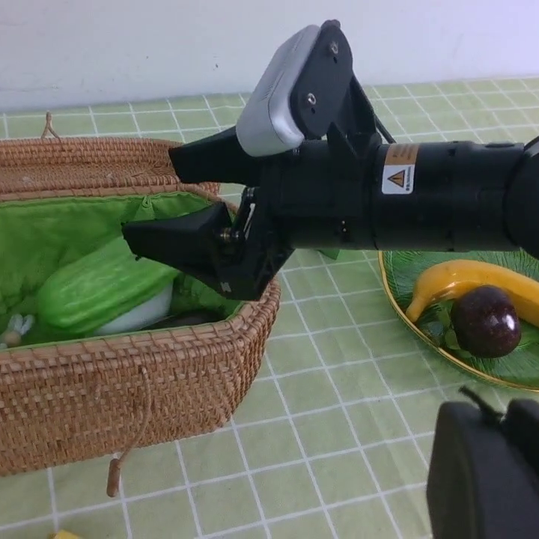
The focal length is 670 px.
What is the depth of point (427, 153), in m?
0.351
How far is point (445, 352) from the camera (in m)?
0.595
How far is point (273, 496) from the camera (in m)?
0.506
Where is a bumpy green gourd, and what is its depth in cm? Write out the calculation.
Location: (107, 283)
Edges: (85, 255), (119, 316)
Size in pixels = sqrt((119 - 85)^2 + (316 - 255)^2) = 70 px
Physical size: about 5.5 cm
Depth = focal length * physical size / size in pixels = 670 * 5.5 / 70 = 52.6 cm
